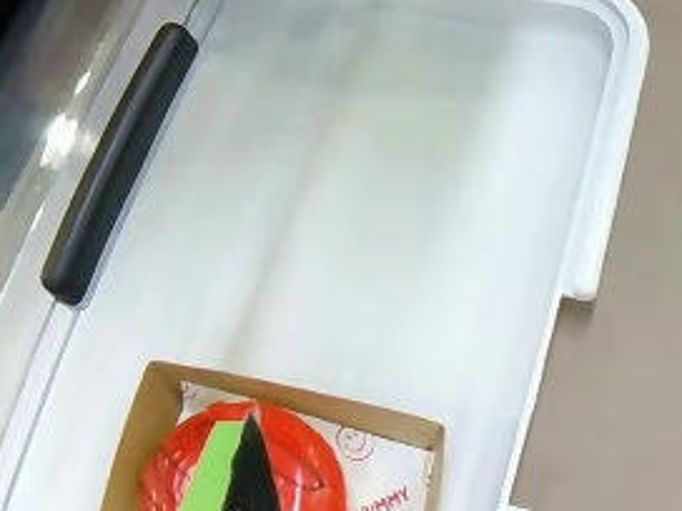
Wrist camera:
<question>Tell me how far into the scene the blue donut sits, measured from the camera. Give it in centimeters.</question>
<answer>blue donut not visible</answer>
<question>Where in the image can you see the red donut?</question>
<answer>(x=309, y=499)</answer>
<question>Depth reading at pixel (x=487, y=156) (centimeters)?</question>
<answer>45.8</answer>
